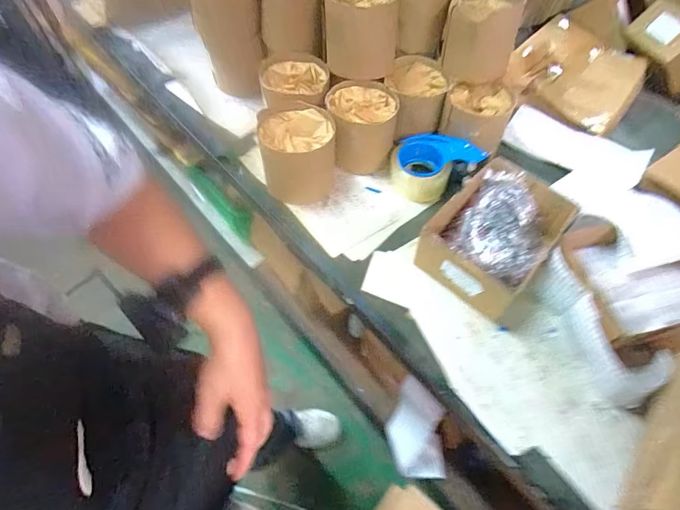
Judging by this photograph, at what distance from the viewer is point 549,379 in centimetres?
49.0

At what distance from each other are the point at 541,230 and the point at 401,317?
0.265 meters

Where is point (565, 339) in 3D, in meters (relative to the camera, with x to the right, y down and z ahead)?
(0.315, 0.118, 0.519)

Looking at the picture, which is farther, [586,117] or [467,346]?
[586,117]

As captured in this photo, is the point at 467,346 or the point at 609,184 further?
the point at 609,184

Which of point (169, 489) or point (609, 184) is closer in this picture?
point (169, 489)

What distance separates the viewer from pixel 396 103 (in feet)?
2.073

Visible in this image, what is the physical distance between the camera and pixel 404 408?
73.9 centimetres

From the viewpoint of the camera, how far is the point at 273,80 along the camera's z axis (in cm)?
68.0

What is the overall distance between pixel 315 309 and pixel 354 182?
38.2 cm

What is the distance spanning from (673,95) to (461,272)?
834mm

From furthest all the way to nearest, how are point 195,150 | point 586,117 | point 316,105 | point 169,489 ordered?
point 195,150 → point 586,117 → point 316,105 → point 169,489

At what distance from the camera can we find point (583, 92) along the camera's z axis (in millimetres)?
766

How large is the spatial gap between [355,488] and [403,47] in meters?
1.100

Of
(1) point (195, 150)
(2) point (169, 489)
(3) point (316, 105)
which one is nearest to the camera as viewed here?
(2) point (169, 489)

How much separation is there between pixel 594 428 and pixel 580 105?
2.015ft

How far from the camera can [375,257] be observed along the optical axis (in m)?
0.597

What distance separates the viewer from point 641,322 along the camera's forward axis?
1.594ft

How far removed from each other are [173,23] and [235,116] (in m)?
0.379

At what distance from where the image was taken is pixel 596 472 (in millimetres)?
430

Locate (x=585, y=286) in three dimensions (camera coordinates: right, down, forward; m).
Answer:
(0.313, 0.040, 0.472)

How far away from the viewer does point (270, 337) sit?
50.44 inches

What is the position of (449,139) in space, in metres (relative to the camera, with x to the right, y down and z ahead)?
(0.192, -0.201, 0.664)
